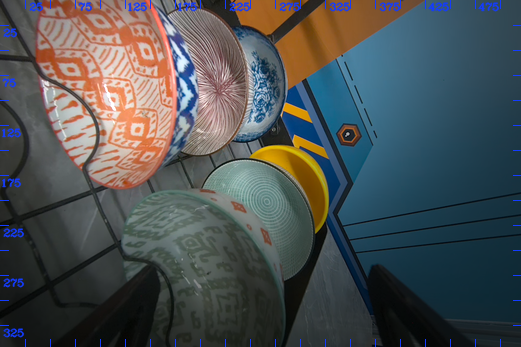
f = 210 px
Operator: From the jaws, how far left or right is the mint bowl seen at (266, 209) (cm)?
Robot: 0.2 to the right
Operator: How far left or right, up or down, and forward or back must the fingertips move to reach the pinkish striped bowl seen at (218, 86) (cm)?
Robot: 5.2 to the left, 5.1 up, 18.2 forward
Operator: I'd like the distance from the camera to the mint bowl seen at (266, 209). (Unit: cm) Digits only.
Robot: 25.6
